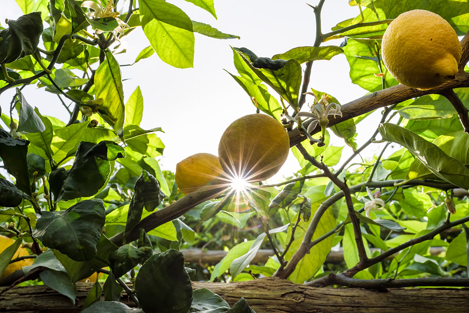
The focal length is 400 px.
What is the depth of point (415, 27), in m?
0.36
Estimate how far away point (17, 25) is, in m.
0.33
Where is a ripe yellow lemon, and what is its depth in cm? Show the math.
Pixel: (420, 49)
Endpoints: (392, 21), (450, 79)
Size in the image = sqrt((450 - 392)**2 + (79 - 21)**2) = 82 px
Physical size ~ 7.4 cm
Distance = focal length * physical size / size in the image = 400 * 7.4 / 82 = 36.1 cm
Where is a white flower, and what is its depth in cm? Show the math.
Pixel: (321, 112)
Endpoints: (306, 129), (335, 103)
Size in the image = sqrt((335 - 306)**2 + (129 - 103)**2) = 39 px
Physical size ~ 3.8 cm
Distance = focal length * physical size / size in the image = 400 * 3.8 / 39 = 39.0 cm
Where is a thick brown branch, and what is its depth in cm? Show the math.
Pixel: (174, 209)
Endpoints: (113, 242), (225, 182)
Size in the image = sqrt((225 - 113)**2 + (242 - 182)**2) = 127 px
Physical size ~ 12.8 cm
Distance = focal length * physical size / size in the image = 400 * 12.8 / 127 = 40.3 cm
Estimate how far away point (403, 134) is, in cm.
41.3
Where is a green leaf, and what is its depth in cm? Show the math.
Pixel: (111, 93)
Endpoints: (106, 50), (119, 136)
Size in the image = sqrt((119 - 106)**2 + (136 - 50)**2) = 87 px
Physical size ~ 9.0 cm
Distance = focal length * physical size / size in the image = 400 * 9.0 / 87 = 41.4 cm
